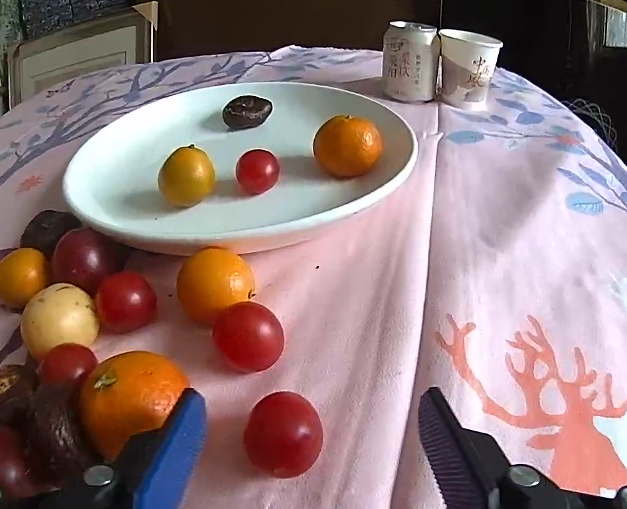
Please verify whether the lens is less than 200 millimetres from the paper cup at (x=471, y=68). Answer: No
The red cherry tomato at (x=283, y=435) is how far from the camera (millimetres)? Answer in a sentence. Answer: The photo places the red cherry tomato at (x=283, y=435) at a depth of 126 millimetres.
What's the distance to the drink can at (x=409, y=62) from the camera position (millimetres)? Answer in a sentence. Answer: The z-distance from the camera to the drink can at (x=409, y=62) is 408 millimetres.
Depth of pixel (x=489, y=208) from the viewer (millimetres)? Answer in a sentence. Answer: The distance between the lens and pixel (x=489, y=208) is 264 millimetres.
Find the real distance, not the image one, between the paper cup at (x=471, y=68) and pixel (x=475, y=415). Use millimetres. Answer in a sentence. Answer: The segment joining the paper cup at (x=471, y=68) and pixel (x=475, y=415) has a length of 379 millimetres.
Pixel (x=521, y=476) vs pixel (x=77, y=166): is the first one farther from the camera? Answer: No
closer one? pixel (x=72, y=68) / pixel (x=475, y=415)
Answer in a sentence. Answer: In the comparison between pixel (x=72, y=68) and pixel (x=475, y=415), the closer to the camera is pixel (x=475, y=415).
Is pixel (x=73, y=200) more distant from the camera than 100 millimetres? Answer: Yes
